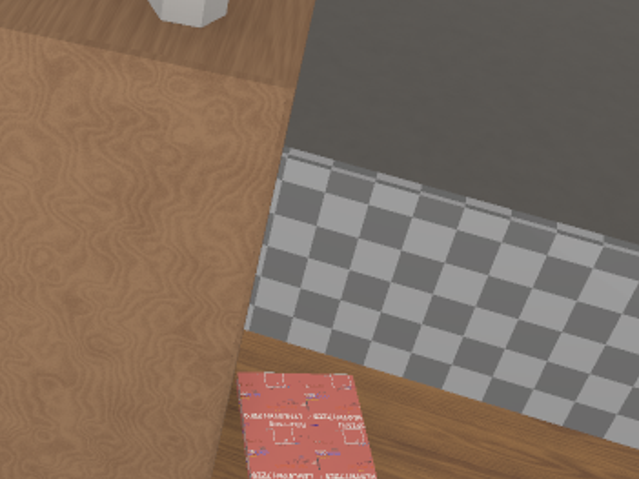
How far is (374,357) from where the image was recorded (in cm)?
133.6

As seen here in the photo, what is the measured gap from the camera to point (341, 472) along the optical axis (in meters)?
1.015

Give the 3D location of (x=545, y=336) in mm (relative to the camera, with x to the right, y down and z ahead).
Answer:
(259, 111, 1258)

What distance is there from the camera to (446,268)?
1.226 m

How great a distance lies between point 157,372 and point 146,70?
0.225 m

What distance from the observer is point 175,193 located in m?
0.584

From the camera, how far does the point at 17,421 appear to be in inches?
28.63

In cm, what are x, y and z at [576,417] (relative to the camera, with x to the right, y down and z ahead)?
(30.9, 21.5, 132.8)

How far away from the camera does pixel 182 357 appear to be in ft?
2.191

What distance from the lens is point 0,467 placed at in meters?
0.763

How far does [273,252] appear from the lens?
126.3 centimetres

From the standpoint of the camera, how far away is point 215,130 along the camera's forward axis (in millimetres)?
554

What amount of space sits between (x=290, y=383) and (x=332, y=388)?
4.3 cm

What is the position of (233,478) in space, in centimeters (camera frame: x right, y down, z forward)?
(-8.1, 22.3, 99.9)
